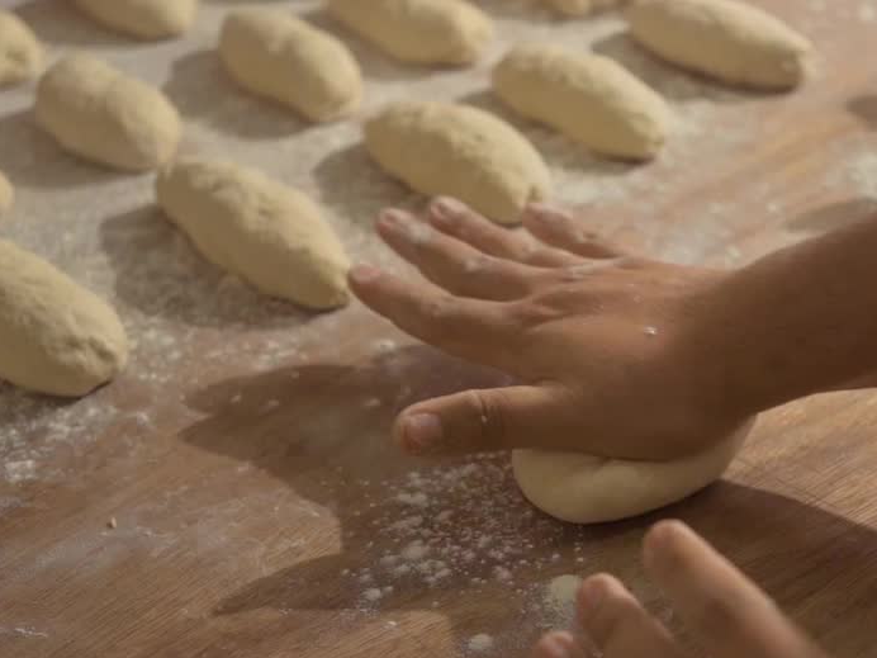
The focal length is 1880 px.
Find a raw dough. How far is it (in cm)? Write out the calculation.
Location: (616, 481)
Opposite edges: (521, 491), (729, 467)
Size in pixels = √((729 − 521)² + (491 − 467)²) = 209 px
Real size ≈ 9.0 cm
Distance from the camera = focal length × real size ÷ size in pixels = 1880 × 9.0 ÷ 209 = 81.0 cm
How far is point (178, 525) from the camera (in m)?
0.81
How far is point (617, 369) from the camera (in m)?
0.80
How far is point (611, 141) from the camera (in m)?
1.04
